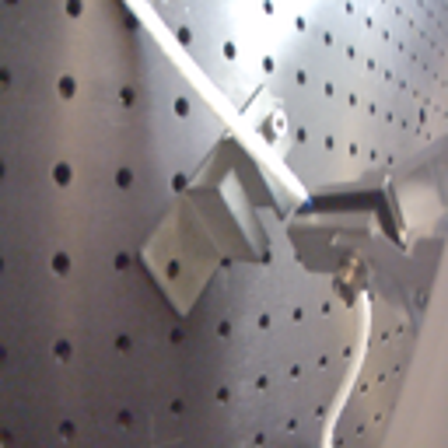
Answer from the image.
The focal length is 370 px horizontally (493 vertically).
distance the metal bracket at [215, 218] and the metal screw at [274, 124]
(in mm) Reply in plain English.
Going straight from the metal bracket at [215, 218] to the metal screw at [274, 124] covers 51mm.
